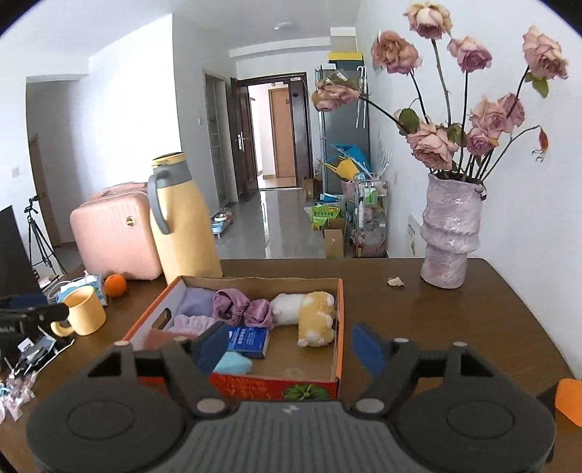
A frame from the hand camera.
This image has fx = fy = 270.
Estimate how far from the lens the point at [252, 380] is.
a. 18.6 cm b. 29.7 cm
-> b. 29.7 cm
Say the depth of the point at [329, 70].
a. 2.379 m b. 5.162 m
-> a. 2.379 m
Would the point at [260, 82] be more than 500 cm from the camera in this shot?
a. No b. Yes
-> a. No
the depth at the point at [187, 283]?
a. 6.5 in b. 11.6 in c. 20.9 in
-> c. 20.9 in
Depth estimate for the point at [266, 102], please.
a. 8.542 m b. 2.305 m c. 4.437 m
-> c. 4.437 m
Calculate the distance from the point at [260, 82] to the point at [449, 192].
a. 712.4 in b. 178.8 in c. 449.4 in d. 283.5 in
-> b. 178.8 in
